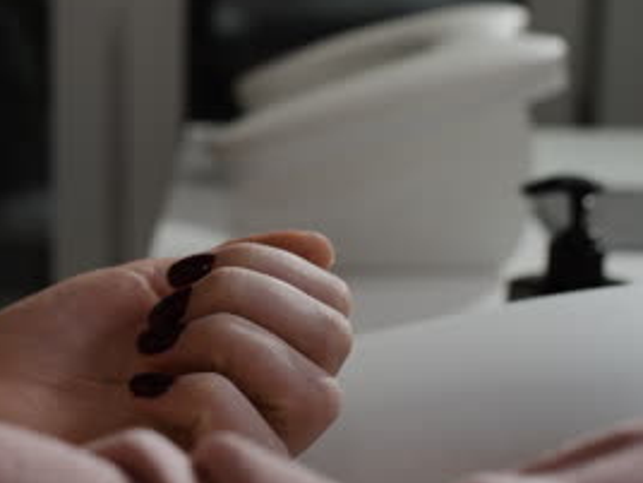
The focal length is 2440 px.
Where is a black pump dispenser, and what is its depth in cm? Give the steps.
Location: (567, 243)
Edges: (560, 291), (577, 176)
Size in pixels = sqrt((577 - 560)^2 + (291 - 176)^2) = 116 px
Physical size: about 7.5 cm
Distance from the camera = focal length * physical size / size in pixels = 2440 * 7.5 / 116 = 157.8 cm
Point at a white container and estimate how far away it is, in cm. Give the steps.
Location: (394, 147)
Edges: (229, 179), (565, 85)
Size in pixels = sqrt((565 - 229)^2 + (179 - 85)^2) = 349 px
Physical size: about 26.9 cm
Distance from the camera = focal length * physical size / size in pixels = 2440 * 26.9 / 349 = 188.1 cm
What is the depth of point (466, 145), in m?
1.870
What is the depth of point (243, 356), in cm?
105.8
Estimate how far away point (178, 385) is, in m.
1.067
